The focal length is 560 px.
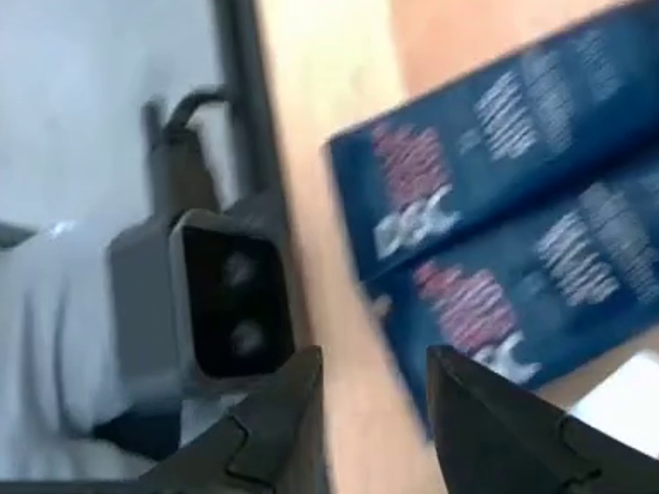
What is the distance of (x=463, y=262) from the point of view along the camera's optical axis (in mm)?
132

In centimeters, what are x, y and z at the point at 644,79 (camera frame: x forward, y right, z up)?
(10.8, 6.0, 3.2)

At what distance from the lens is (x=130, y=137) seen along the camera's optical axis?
4.516 feet

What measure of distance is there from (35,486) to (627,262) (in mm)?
107

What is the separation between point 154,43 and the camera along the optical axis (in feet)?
4.537

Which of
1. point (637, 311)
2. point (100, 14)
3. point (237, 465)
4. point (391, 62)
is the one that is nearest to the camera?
point (237, 465)

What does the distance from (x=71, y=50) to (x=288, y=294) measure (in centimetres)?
166.9

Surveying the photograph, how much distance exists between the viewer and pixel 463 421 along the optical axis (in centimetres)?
8.4

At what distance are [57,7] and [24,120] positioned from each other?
0.340 metres

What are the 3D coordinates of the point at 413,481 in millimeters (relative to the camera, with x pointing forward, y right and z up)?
(143, 22, -62)

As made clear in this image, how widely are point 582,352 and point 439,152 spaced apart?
5.6 cm

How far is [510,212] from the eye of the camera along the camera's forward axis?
12.5 cm

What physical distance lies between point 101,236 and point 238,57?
0.395 metres

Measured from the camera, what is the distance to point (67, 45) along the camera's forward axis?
1.568m

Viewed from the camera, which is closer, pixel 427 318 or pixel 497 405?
pixel 497 405

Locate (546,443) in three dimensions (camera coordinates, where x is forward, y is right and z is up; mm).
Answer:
(65, 26, -24)

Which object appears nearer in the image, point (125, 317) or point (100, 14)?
point (125, 317)

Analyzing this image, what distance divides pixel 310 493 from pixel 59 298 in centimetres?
52.3

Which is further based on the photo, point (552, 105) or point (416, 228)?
point (416, 228)

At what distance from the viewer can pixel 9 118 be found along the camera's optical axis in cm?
166.3

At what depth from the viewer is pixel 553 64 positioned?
11.8cm

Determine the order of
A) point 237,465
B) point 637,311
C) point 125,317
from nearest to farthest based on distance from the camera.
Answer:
1. point 237,465
2. point 637,311
3. point 125,317

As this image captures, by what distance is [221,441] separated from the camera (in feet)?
0.213
